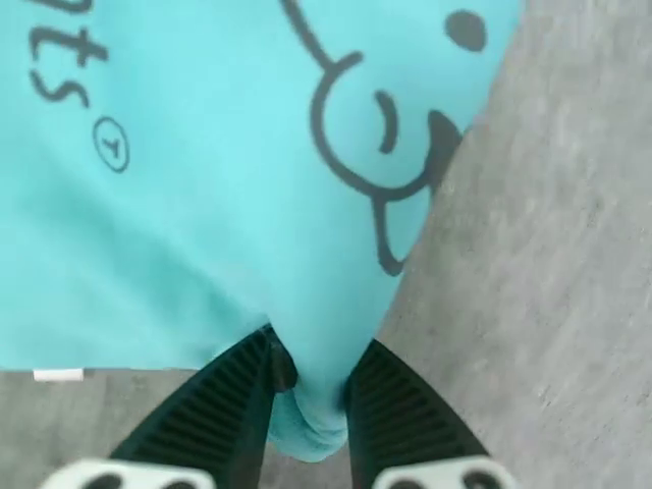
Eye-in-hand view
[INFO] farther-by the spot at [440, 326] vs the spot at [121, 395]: 3.2 cm
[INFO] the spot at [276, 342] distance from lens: 11.7 cm
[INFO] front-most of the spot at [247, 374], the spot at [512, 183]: the spot at [247, 374]
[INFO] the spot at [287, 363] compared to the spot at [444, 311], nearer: the spot at [287, 363]
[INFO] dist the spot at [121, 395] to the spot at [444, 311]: 13.1 cm
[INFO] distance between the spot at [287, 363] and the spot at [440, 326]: 10.3 cm
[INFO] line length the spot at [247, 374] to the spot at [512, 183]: 13.8 cm
